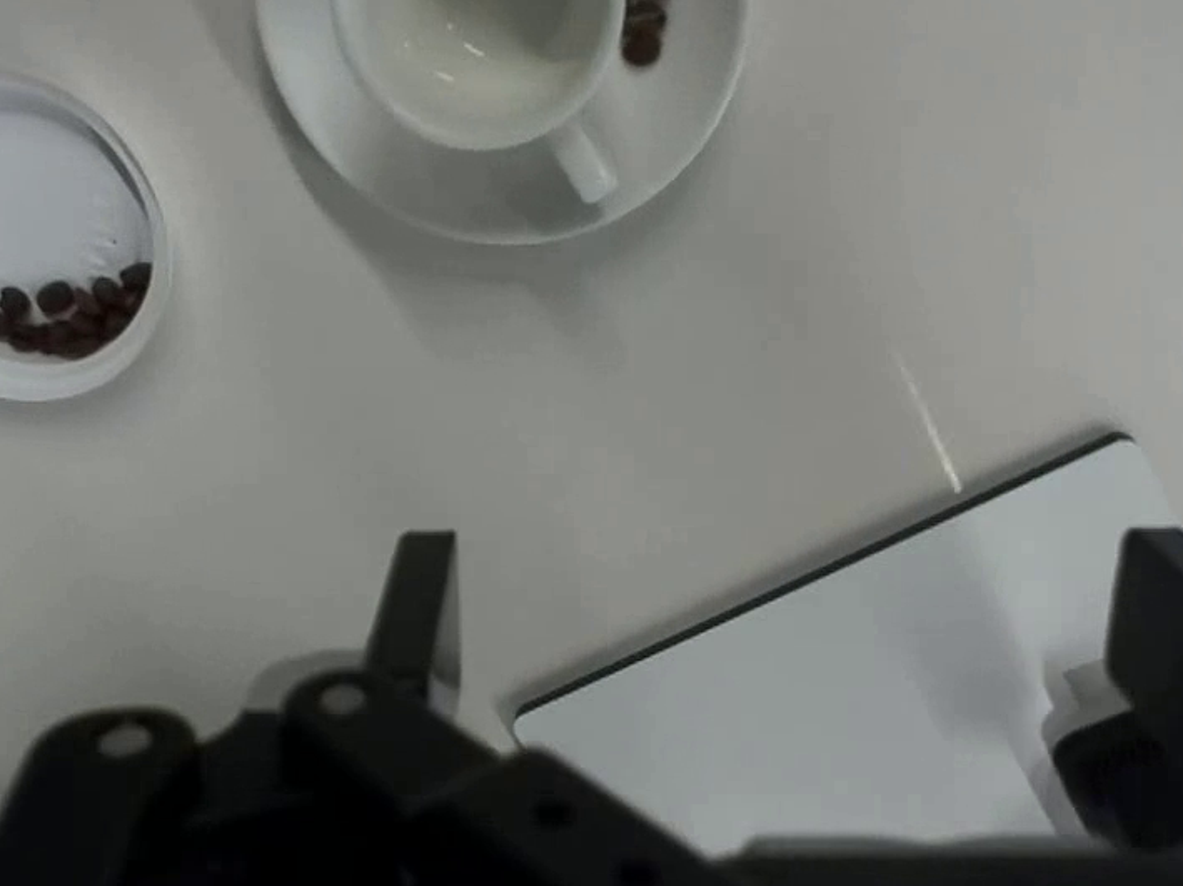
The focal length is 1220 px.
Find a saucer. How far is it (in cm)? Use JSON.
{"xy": [476, 196], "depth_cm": 30.8}
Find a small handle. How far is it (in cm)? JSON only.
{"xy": [579, 154], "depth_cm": 30.7}
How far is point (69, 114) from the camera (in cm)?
32.5
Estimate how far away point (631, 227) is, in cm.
32.5
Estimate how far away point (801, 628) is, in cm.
36.4
